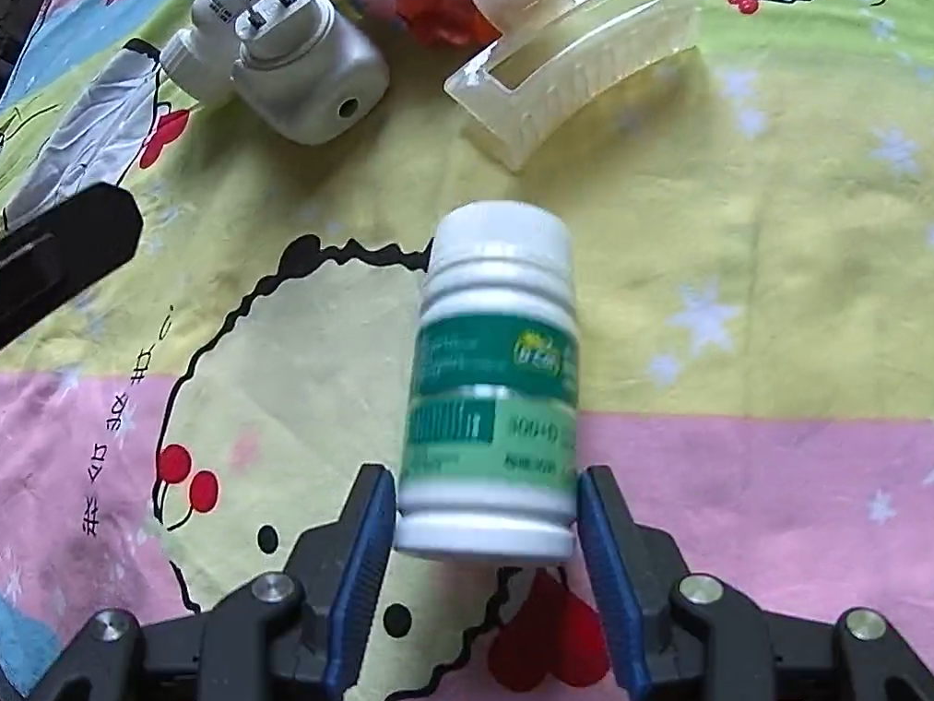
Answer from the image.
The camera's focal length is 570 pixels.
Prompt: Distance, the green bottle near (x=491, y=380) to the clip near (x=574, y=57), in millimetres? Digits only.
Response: 105

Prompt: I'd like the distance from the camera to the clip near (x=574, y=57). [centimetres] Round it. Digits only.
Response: 15

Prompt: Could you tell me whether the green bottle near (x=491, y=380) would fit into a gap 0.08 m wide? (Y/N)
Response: Y

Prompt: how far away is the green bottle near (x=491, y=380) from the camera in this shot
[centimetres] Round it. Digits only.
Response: 11

